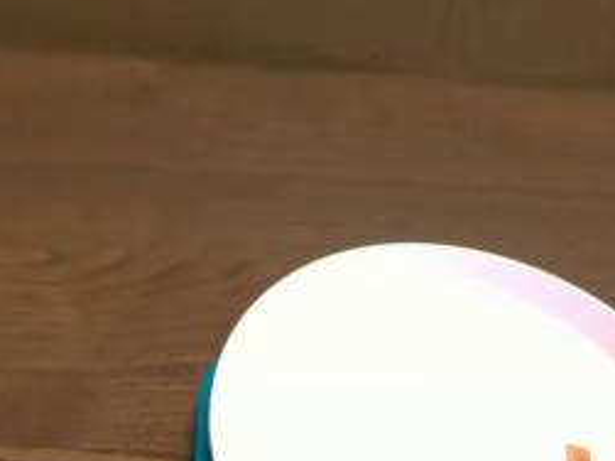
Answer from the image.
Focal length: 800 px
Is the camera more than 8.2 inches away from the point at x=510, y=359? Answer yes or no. Yes
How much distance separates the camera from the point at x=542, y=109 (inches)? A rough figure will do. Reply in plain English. The camera is separated from the point at x=542, y=109 by 23 inches.
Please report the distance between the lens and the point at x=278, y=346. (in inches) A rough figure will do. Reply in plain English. The point at x=278, y=346 appears at a camera distance of 12 inches.
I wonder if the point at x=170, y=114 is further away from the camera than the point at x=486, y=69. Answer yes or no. No
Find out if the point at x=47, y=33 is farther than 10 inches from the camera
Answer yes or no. Yes
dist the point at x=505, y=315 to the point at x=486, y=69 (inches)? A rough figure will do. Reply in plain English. The distance of the point at x=505, y=315 from the point at x=486, y=69 is about 13 inches.
